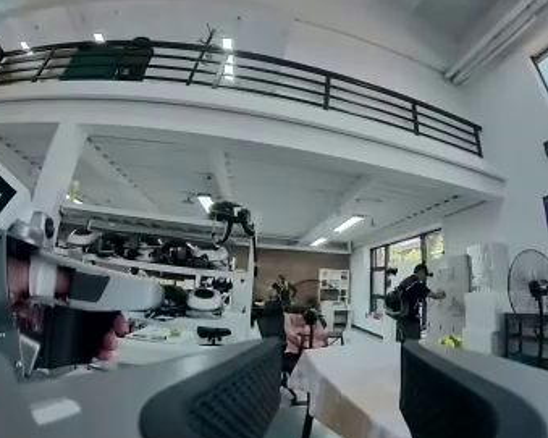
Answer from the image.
[INFO] deeper object, the surface at (338,290) vs the surface at (453,49): the surface at (338,290)
[INFO] the surface at (144,141) range from camera: 295 cm
[INFO] the surface at (341,275)–the surface at (131,133) distance: 591 cm
[INFO] camera-to-surface at (201,154) distance: 317 cm
[INFO] viewer distance to the surface at (131,133): 229 cm
[INFO] the surface at (501,210) distance to camera: 241 cm
[INFO] distance the surface at (201,154) to the surface at (501,210): 421 cm
[INFO] the surface at (341,275) distance to camera: 655 cm
